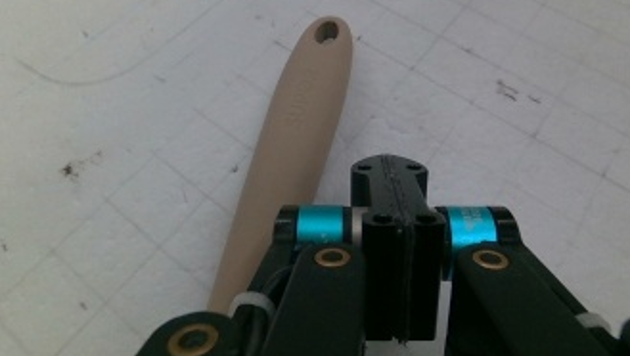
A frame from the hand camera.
If I'm looking through this camera, how far away is the spot at (246, 127)? Use a full sentence.
Answer:
The spot at (246, 127) sits 5.4 inches from the camera.
Quick one: depth of the spot at (148, 123)? Use a full sentence.
Answer:
The spot at (148, 123) appears at a camera distance of 5.5 inches.
Length of the straight line joining the spot at (475, 73) and the spot at (188, 111)? Use a full sentence.
Answer:
The estimated distance from the spot at (188, 111) to the spot at (475, 73) is 3.9 inches.
